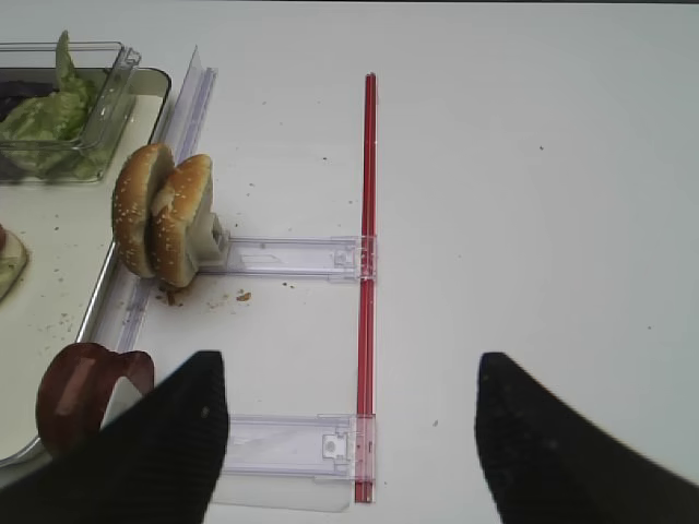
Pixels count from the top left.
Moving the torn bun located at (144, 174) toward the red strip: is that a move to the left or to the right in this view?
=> Right.
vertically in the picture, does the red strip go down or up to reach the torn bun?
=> Up.
